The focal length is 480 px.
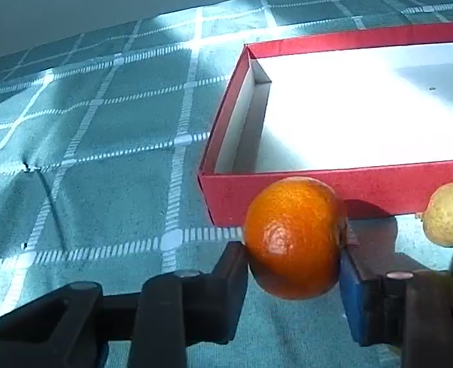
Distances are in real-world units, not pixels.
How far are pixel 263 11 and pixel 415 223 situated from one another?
1.411 ft

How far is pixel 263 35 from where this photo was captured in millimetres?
494

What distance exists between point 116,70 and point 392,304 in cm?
45.0

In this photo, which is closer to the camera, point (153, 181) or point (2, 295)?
point (2, 295)

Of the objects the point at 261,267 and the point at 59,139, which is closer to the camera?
the point at 261,267

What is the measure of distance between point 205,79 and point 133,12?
20.16 inches

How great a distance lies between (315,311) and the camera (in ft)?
0.636

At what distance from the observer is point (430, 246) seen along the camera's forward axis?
0.206m

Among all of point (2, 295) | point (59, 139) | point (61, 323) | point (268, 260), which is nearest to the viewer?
point (61, 323)

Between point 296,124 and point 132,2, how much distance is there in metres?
0.646

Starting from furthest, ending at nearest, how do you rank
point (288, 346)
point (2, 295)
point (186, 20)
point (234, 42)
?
point (186, 20), point (234, 42), point (2, 295), point (288, 346)

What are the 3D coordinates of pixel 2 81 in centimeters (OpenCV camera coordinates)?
(-28.4, -11.9, 54.3)

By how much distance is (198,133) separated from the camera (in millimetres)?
344

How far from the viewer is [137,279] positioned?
0.766 feet

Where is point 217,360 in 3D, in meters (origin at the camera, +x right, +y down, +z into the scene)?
(-0.005, 0.071, 0.184)

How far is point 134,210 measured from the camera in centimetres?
28.1

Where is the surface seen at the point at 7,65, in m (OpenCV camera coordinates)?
(-0.325, -0.163, 0.633)

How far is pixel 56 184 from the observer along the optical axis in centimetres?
32.3

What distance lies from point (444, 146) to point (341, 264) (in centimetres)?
16.4

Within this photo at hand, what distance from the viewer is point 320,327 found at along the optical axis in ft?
0.613

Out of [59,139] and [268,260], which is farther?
[59,139]

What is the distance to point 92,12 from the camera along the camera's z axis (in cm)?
84.0

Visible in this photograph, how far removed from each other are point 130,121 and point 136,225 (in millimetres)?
141
